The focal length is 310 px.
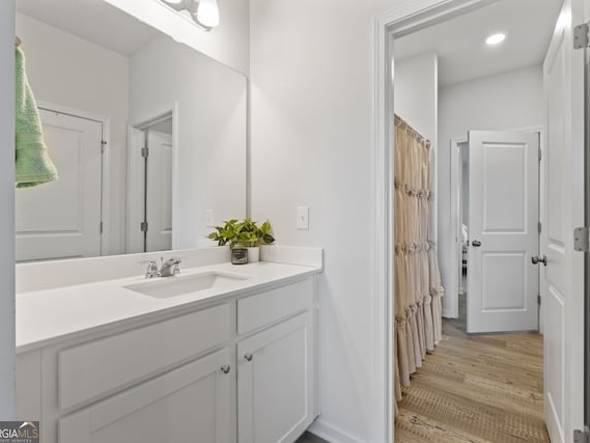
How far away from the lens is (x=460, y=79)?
3559 millimetres

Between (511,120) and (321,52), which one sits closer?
(321,52)

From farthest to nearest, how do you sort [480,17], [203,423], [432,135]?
[432,135] > [480,17] > [203,423]

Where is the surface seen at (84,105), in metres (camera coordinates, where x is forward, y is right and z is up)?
(1.29, -0.85, 0.47)

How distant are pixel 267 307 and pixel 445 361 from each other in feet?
6.12

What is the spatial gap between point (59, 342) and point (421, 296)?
2305mm

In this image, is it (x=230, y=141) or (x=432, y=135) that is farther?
(x=432, y=135)

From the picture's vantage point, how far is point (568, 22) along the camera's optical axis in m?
1.15

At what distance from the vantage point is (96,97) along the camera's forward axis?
133cm

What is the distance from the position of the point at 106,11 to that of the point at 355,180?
50.8 inches

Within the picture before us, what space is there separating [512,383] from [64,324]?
2573 millimetres

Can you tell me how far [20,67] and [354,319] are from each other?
1517 mm

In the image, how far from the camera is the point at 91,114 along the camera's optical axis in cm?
131

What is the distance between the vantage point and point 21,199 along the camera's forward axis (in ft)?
3.72

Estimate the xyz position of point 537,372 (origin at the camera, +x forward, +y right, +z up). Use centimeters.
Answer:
(221, 178, -111)

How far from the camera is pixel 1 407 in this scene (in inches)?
13.4

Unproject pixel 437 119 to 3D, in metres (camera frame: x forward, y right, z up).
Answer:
(3.46, 1.61, 1.15)

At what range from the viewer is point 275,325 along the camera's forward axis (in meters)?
1.35

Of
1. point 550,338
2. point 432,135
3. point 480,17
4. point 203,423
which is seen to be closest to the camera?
point 203,423

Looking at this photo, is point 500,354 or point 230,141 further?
point 500,354

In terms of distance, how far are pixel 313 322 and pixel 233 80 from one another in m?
1.46

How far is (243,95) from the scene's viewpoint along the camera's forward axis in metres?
1.92

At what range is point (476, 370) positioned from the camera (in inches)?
88.7
